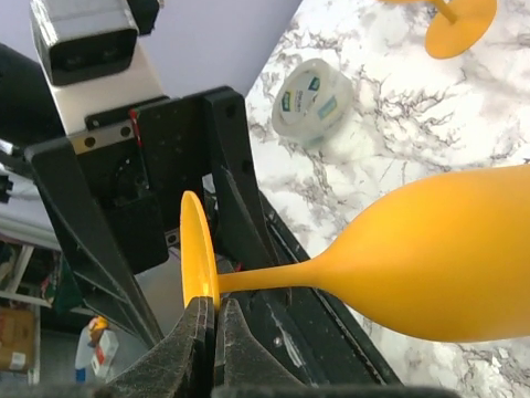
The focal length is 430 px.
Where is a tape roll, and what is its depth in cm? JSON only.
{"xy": [321, 90], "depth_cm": 53.3}
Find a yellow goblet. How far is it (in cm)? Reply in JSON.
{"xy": [460, 22], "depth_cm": 44.2}
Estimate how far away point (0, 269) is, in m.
2.441
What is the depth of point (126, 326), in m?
0.234
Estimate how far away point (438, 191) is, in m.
0.176
